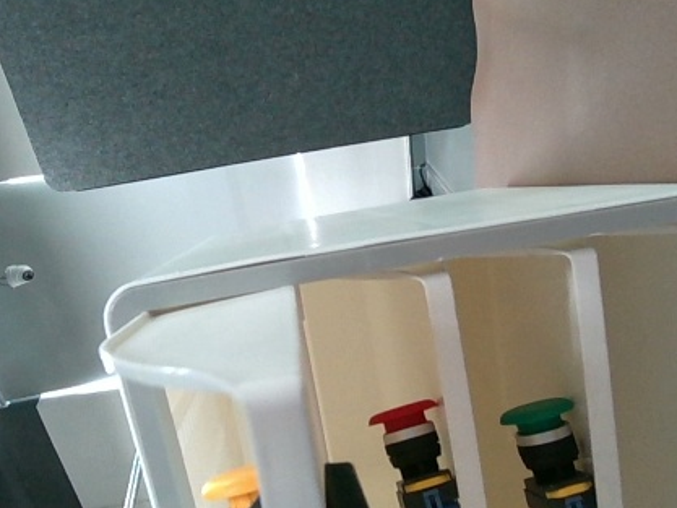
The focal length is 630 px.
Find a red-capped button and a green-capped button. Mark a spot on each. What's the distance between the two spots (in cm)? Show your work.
Red-capped button: pixel (406, 416), depth ≈ 33.8 cm
Green-capped button: pixel (539, 416), depth ≈ 31.9 cm
Gap across the image ≈ 6.6 cm
Depth gap = 33.8 − 31.9 = 1.9 cm
Total distance = √(gap across the image² + depth gap²) = √(6.6² + 1.9²) = 6.9 cm
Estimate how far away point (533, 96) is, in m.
0.517
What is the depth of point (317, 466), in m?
0.135
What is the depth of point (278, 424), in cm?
13.4
